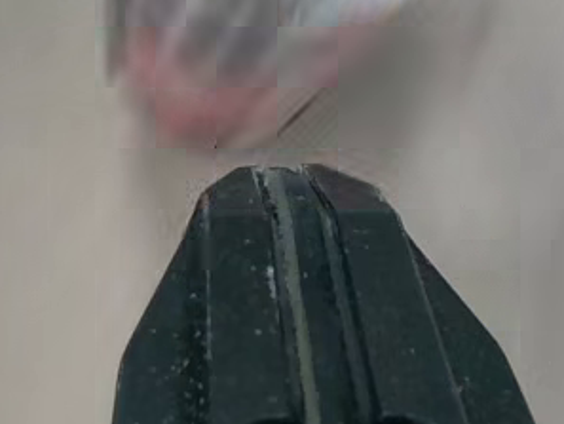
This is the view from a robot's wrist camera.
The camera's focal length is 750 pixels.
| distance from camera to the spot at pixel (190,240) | 8 cm. |
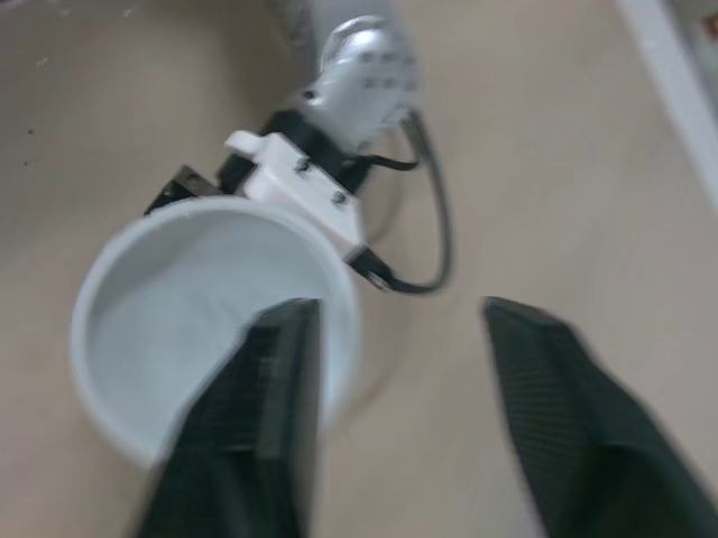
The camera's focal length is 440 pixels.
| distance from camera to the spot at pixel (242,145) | 20 cm. |
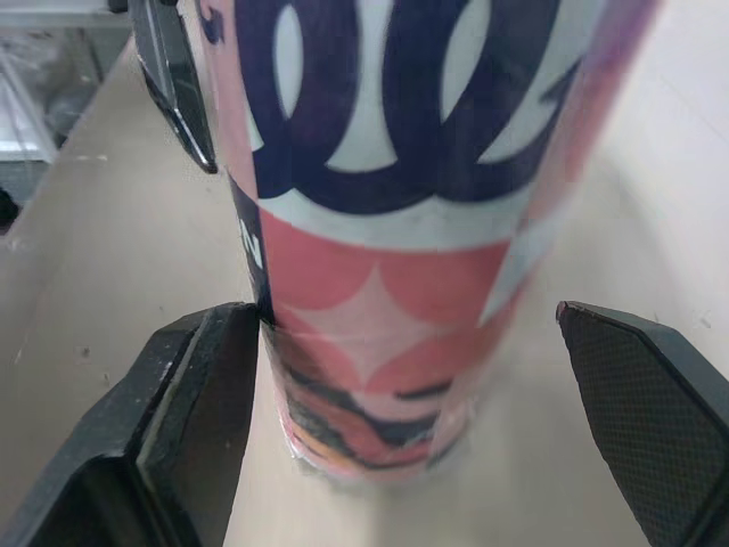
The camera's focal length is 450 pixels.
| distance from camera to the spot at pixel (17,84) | 91 cm. |
